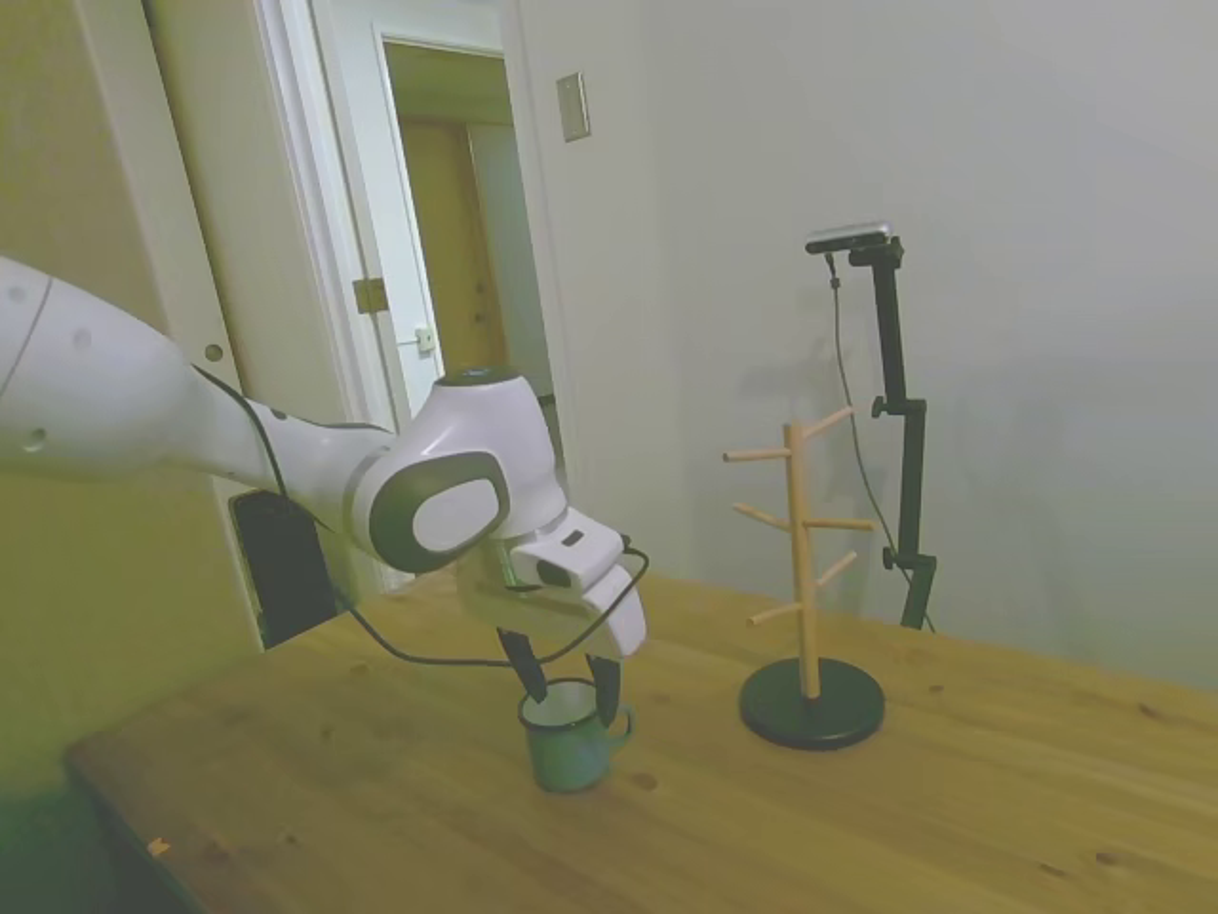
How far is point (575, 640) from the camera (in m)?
0.652
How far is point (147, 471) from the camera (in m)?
0.445
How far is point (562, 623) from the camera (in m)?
0.653
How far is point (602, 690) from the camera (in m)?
0.675
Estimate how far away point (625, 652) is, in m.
0.622
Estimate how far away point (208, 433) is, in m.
0.524
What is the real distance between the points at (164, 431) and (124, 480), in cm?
3.9
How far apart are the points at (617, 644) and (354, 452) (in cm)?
26.4
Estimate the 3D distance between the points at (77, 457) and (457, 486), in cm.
22.7
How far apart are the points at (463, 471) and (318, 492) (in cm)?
13.9
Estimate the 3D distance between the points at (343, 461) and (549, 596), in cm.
20.8
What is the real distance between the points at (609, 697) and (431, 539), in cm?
25.7
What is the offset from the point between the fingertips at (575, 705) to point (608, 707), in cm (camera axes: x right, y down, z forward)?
3.2, -1.3, -4.4
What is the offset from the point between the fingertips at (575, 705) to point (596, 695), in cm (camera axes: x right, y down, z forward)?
2.1, -2.5, -4.8
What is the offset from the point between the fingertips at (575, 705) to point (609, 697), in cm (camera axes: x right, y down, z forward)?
3.4, -2.2, -4.5
